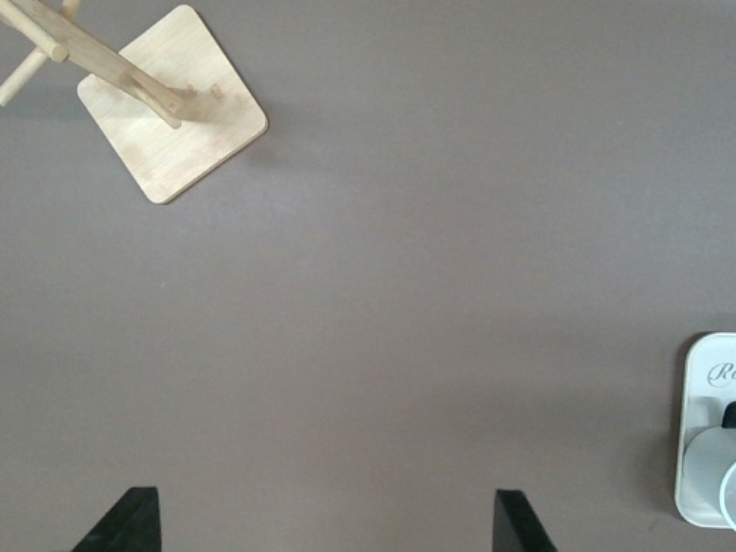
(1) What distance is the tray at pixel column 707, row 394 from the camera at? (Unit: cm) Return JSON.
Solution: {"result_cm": 62.0}
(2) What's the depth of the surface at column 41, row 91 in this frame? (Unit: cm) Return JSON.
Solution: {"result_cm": 64.7}
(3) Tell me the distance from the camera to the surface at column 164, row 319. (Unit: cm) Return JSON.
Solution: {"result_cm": 65.2}
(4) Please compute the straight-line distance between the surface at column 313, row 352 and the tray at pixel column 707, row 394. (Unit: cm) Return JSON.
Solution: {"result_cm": 44.0}
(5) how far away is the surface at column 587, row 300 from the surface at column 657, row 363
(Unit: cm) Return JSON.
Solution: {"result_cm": 10.6}
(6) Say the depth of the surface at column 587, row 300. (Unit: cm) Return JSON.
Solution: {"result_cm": 62.6}
